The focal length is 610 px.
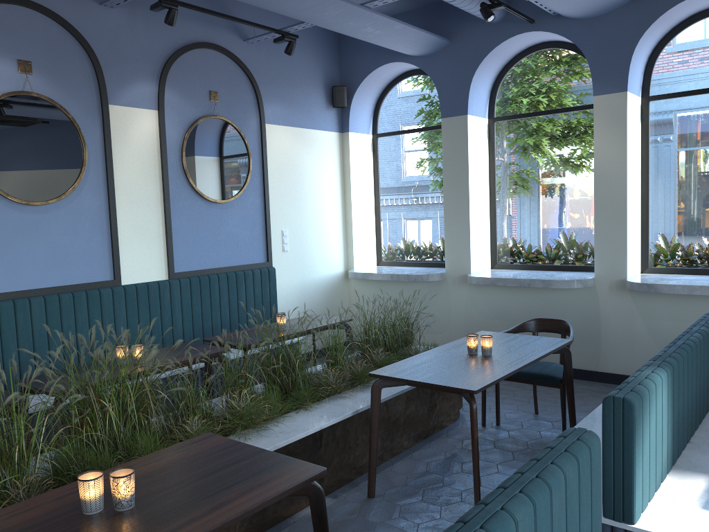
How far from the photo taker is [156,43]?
5.51 m

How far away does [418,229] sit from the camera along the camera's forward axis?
757cm

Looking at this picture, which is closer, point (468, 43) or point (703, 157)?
point (703, 157)

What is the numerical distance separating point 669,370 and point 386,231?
5.28m

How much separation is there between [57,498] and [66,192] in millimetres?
3348

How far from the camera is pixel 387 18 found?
18.4 feet

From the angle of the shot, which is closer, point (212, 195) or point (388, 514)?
point (388, 514)

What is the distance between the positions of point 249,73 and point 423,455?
13.8 feet

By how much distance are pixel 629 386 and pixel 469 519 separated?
131cm

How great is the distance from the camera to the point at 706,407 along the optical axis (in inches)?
139

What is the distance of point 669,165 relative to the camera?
5763mm

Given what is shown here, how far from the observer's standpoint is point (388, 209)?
783cm

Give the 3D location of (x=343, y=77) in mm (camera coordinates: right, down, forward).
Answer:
(-139, -2292, 7460)

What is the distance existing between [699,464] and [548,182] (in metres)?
4.07

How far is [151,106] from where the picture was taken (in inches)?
216

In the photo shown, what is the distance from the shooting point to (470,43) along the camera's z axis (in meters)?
6.37

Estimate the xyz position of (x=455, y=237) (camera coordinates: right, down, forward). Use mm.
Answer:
(1105, -305, 6687)

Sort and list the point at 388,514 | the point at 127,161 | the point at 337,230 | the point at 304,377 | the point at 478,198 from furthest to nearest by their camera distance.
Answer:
the point at 337,230 > the point at 478,198 > the point at 127,161 > the point at 304,377 > the point at 388,514

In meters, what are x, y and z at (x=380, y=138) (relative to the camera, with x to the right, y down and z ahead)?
(0.33, -1.62, 7.80)

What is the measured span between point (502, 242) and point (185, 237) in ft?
11.2

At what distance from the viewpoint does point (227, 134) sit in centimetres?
614

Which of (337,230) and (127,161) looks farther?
(337,230)

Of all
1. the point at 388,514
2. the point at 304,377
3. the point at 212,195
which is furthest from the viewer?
the point at 212,195
